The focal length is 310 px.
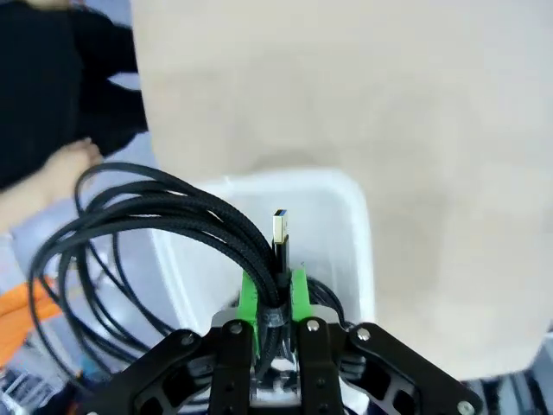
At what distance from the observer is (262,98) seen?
335mm

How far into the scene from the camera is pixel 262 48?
31.3 centimetres

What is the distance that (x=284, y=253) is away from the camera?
139 millimetres

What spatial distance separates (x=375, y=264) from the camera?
38.0 cm

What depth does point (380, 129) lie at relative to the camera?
317mm

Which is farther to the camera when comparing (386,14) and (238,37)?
(238,37)

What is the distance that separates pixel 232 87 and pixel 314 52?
0.101 meters

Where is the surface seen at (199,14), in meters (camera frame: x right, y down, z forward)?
(-0.090, -0.234, 0.311)

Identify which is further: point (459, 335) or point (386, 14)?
point (459, 335)

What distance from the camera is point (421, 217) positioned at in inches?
13.46

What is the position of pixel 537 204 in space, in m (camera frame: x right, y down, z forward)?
(0.328, -0.010, 0.292)

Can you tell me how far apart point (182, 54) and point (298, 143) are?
0.589 feet

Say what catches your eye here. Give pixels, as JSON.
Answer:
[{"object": "coiled black USB cable", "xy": [165, 225]}]

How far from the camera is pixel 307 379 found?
0.082 m

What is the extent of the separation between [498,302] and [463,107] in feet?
0.906

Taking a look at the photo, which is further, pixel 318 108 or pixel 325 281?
pixel 325 281

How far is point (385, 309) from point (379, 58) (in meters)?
0.320

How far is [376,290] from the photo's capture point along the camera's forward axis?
1.289ft
